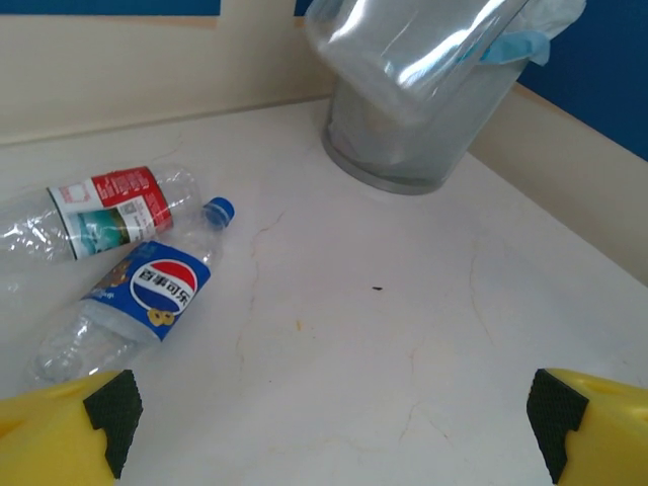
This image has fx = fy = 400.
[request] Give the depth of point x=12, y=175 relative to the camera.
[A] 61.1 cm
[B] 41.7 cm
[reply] B
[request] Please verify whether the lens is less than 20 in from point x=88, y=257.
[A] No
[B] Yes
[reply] B
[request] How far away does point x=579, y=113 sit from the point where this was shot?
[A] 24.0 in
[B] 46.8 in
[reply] A
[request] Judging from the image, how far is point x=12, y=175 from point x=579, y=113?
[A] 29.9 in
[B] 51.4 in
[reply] A
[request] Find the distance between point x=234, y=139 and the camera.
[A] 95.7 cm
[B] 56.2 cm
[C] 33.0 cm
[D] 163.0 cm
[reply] B
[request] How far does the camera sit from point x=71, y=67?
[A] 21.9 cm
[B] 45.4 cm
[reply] B
